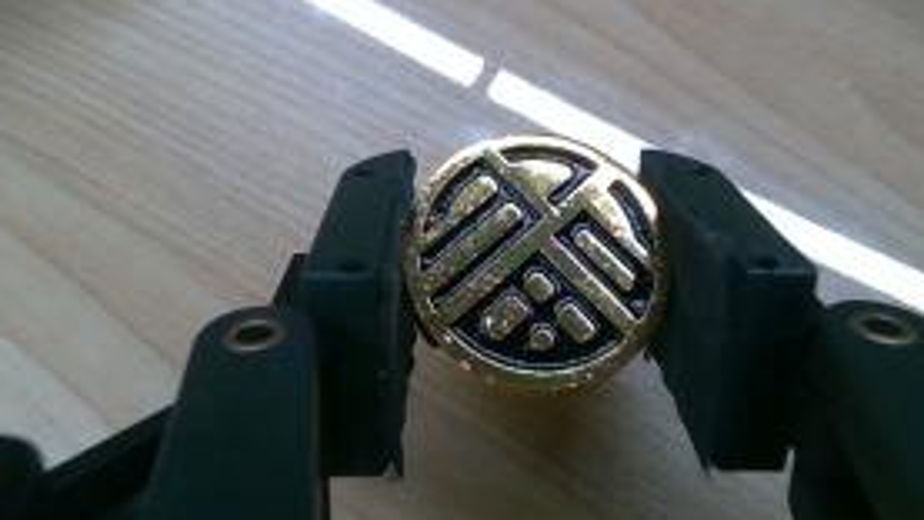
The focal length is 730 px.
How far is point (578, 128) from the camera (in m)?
0.14
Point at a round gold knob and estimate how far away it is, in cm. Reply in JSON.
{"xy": [532, 271], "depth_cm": 8.3}
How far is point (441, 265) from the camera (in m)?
0.08
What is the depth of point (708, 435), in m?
0.07
